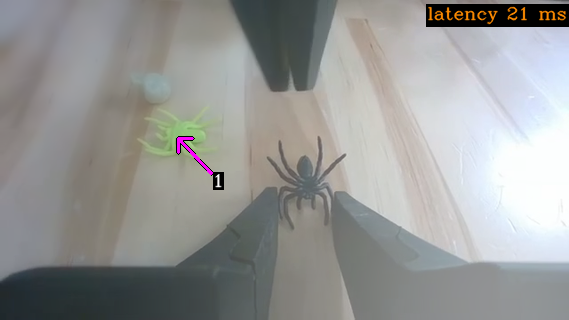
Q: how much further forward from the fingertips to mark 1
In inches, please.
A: 0.9 inches
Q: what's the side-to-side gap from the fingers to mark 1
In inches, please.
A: left 2.2 inches
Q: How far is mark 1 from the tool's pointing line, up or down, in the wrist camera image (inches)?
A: up 0.8 inches
